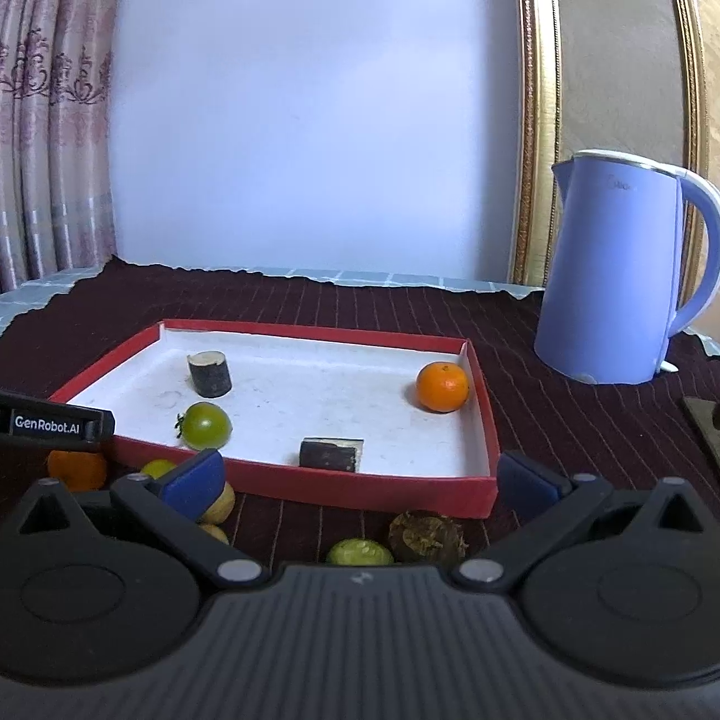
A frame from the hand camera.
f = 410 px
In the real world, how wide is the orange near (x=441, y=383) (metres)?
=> Roughly 0.040m.
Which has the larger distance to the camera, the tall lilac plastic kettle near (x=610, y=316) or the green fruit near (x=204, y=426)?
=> The tall lilac plastic kettle.
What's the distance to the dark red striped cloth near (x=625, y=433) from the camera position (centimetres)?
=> Roughly 28.1cm.
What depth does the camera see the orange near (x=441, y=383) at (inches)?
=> Roughly 12.0in.
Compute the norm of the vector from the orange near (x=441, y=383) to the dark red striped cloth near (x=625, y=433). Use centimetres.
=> Roughly 16.2cm.
